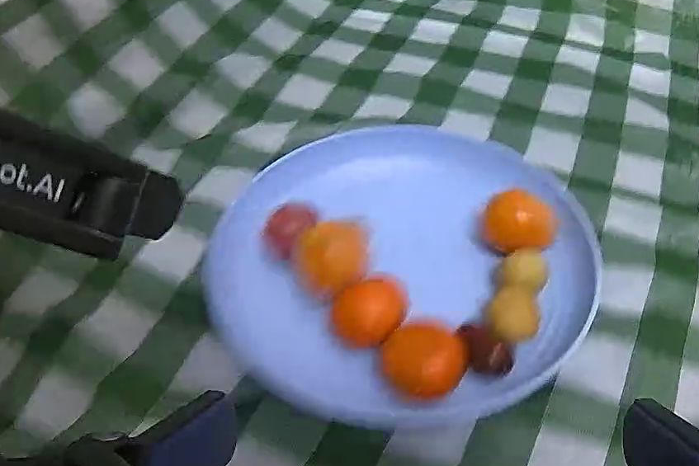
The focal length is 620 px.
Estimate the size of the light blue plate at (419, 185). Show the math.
Actual span ≈ 20.0 cm
Opposite edges: (203, 276), (599, 276)
Span in pixels = 599 - 203 = 396 px
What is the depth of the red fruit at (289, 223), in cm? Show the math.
Actual span ≈ 3.0 cm
Opposite edges: (270, 249), (304, 205)
Span in pixels = sqrt((304 - 270)^2 + (249 - 205)^2) = 56 px
Depth = focal length * actual span / span in pixels = 620 * 3.0 / 56 = 33.2 cm
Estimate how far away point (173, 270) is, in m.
0.323
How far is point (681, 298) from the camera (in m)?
0.324
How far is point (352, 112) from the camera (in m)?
0.432
